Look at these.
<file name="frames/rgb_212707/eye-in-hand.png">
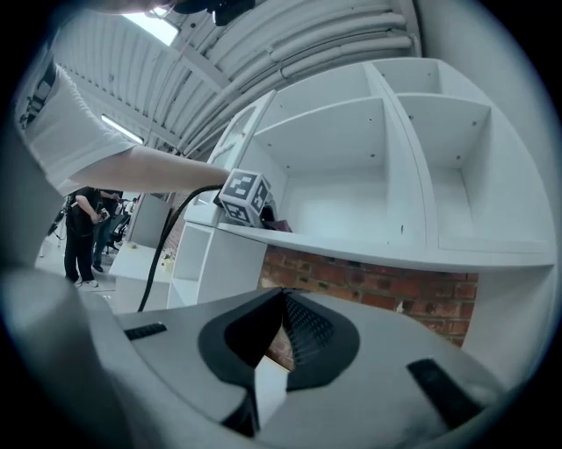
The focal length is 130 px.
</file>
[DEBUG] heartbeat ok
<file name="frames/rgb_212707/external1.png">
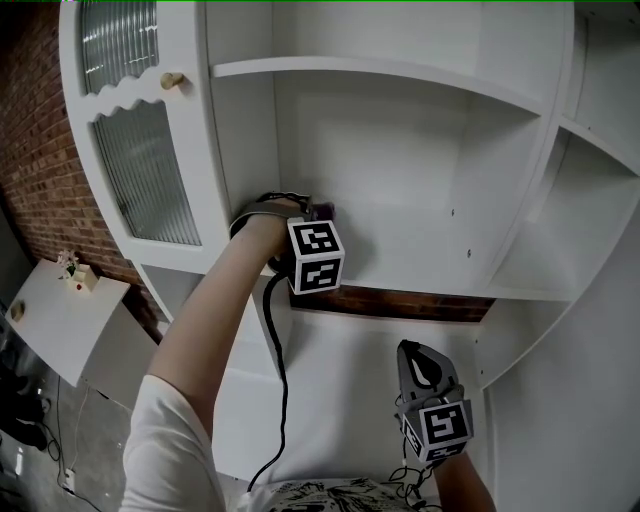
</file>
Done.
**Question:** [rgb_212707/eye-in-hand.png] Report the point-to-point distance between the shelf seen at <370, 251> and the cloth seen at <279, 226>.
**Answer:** 0.245 m.

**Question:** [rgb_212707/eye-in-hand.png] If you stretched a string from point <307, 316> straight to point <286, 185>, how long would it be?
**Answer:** 0.545 m.

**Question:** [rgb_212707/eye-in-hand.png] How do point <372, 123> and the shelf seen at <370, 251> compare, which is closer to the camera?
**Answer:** The shelf seen at <370, 251>.

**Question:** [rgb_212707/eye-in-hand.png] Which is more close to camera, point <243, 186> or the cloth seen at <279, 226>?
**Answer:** Point <243, 186>.

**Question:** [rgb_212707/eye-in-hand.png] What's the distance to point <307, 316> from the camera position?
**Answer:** 0.072 m.

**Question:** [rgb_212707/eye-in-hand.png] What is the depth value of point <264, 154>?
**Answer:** 0.452 m.

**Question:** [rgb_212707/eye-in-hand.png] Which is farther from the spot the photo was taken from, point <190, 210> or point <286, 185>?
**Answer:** Point <286, 185>.

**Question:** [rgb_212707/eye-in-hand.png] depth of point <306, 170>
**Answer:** 0.511 m.

